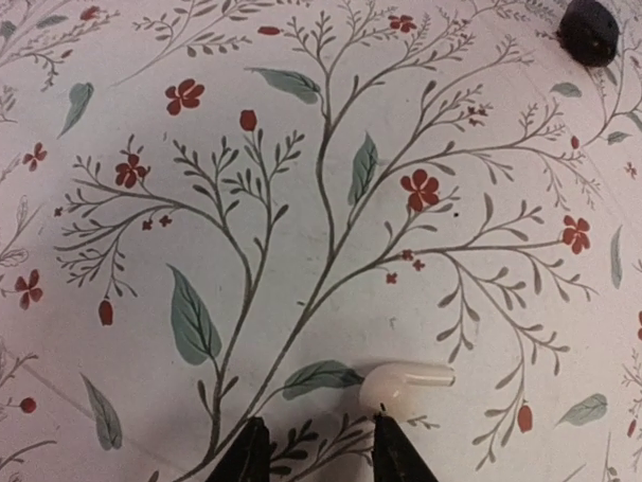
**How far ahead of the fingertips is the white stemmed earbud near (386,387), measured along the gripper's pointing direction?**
1.4 centimeters

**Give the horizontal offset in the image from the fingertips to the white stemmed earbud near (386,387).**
right by 2.0 centimeters

